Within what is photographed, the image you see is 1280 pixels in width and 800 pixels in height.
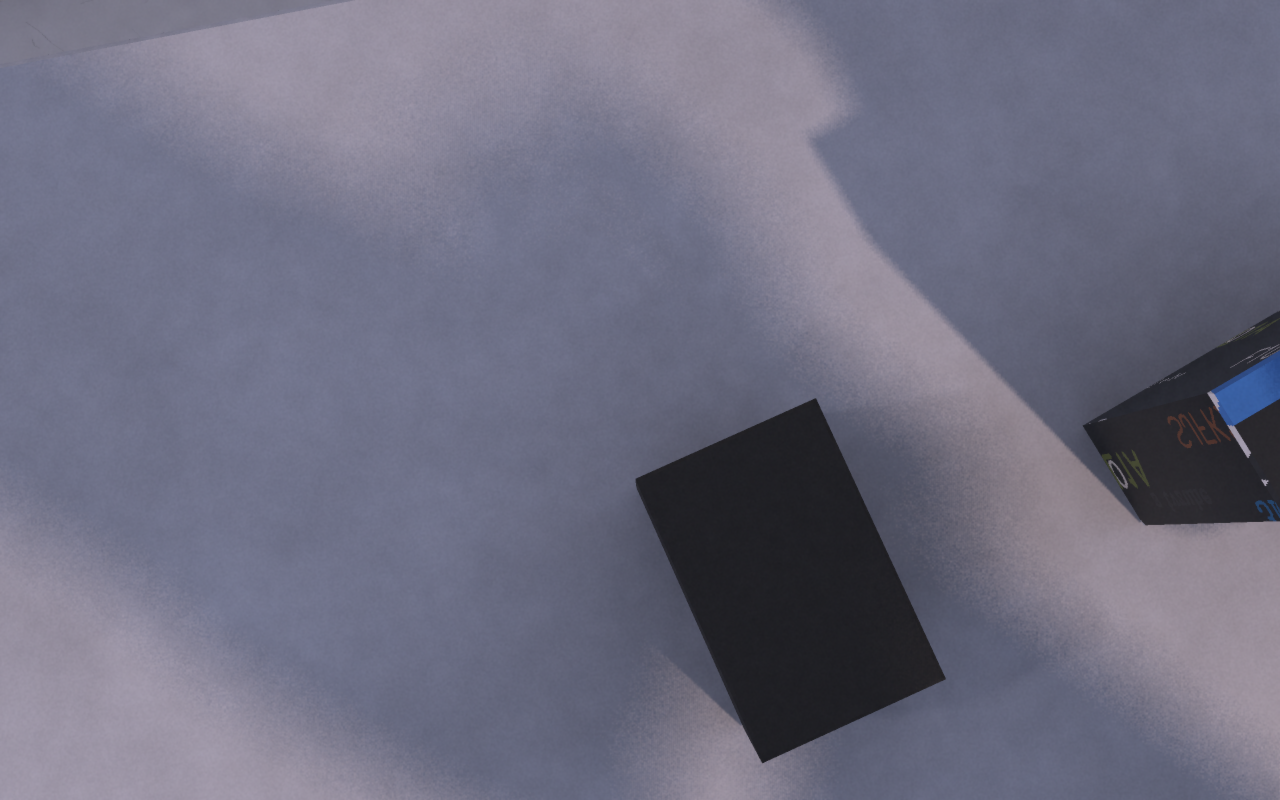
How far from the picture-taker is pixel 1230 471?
0.27 metres

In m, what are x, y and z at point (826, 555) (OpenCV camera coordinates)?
(0.038, 0.032, 0.277)

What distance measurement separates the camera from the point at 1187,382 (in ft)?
0.96

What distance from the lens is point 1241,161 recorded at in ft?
1.11

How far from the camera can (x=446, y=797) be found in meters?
0.32

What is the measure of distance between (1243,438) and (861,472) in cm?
9.6

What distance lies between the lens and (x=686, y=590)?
0.907ft

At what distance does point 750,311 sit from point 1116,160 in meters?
0.10

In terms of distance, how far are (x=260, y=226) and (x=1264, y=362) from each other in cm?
22.9

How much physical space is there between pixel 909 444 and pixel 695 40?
4.48 inches

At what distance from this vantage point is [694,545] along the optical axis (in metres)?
0.28

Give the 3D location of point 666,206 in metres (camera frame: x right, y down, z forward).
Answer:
(0.007, -0.048, 0.337)

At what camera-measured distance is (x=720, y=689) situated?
0.33 meters

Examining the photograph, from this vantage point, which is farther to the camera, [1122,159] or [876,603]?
[1122,159]

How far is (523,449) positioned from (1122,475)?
5.63 inches

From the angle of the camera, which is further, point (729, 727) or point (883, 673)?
point (729, 727)

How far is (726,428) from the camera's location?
1.087ft

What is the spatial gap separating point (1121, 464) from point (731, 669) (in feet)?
0.37

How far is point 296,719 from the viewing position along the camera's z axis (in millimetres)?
324

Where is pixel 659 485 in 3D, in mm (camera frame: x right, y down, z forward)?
(4, 17, 278)

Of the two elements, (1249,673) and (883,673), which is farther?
(1249,673)
